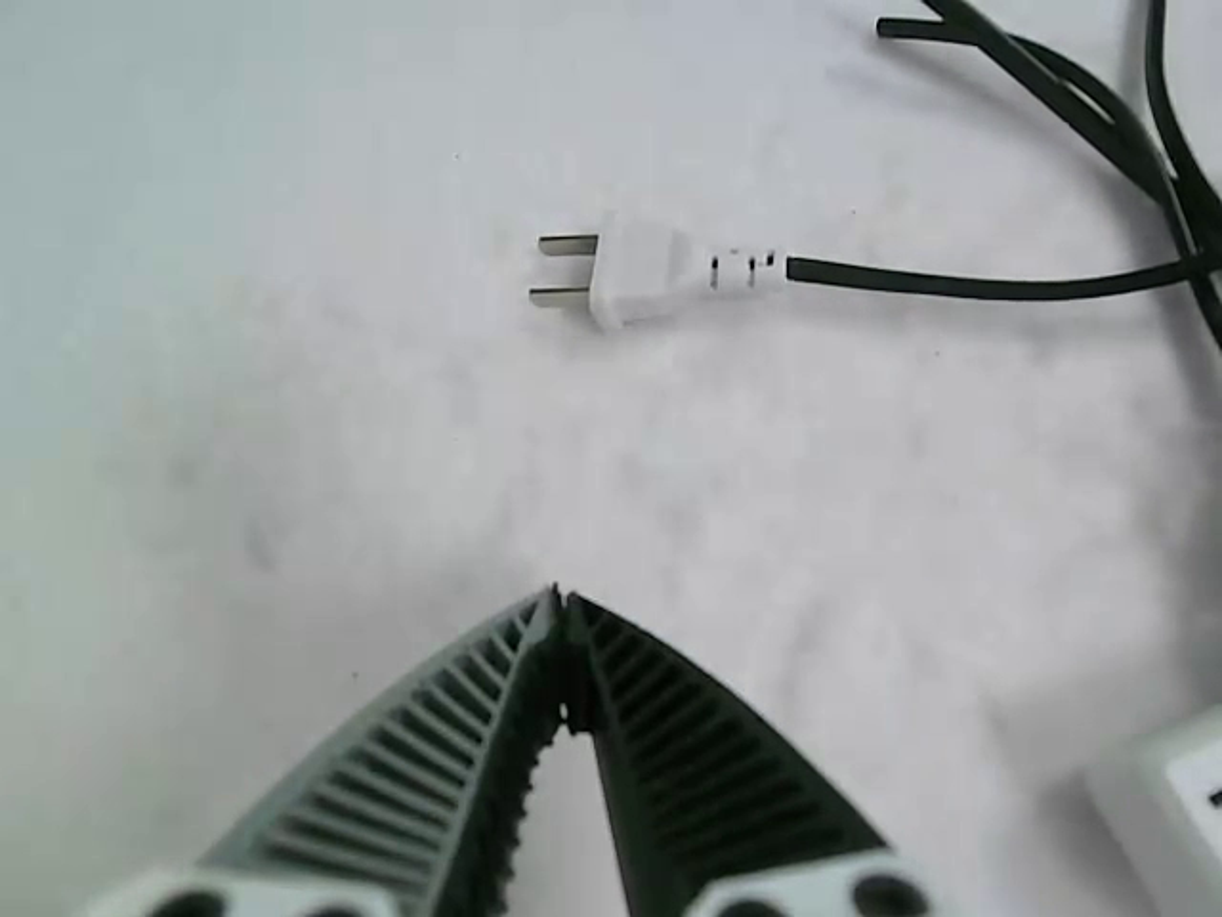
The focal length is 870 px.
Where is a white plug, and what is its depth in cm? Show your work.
Position in the image: (652, 272)
Endpoints: (650, 318), (667, 228)
Size in the image = √((667 − 650)² + (318 − 228)²) = 92 px
Actual size ≈ 1.7 cm
Distance = focal length × actual size / size in the image = 870 × 1.7 / 92 = 16.1 cm
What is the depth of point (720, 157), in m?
0.170
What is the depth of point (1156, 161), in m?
0.152
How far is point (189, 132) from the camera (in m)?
0.192
